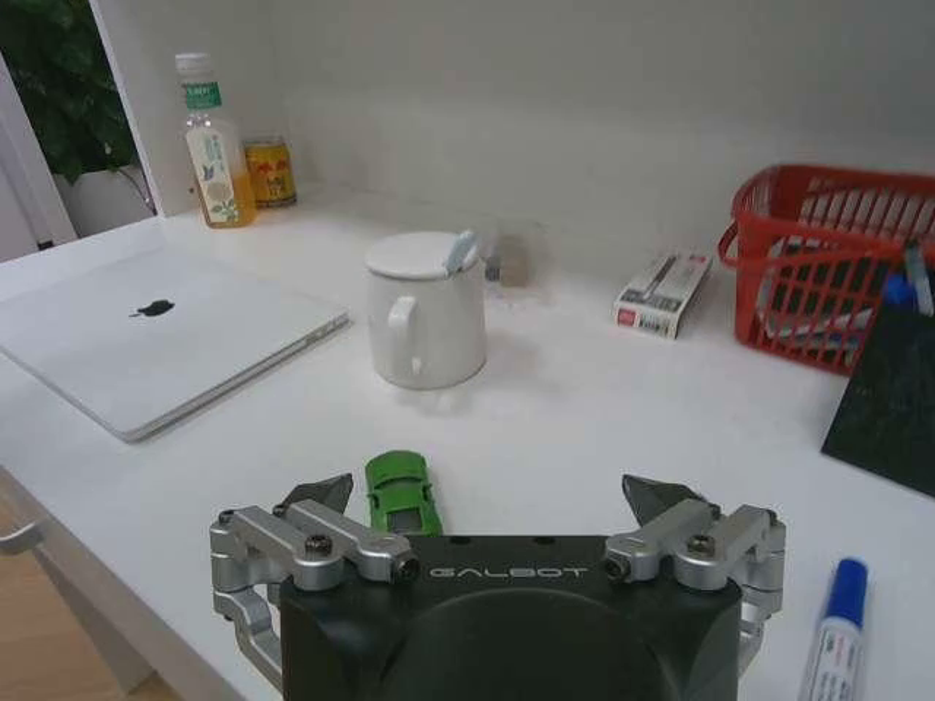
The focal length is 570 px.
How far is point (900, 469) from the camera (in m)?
0.337
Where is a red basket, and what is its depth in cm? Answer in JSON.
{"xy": [820, 232], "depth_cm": 38.3}
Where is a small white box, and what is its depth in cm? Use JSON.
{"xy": [650, 305], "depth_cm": 49.5}
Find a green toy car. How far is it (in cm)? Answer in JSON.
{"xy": [398, 473], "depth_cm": 33.7}
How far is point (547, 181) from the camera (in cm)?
69.2
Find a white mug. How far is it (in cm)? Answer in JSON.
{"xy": [424, 307], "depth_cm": 39.9}
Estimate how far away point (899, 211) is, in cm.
49.4
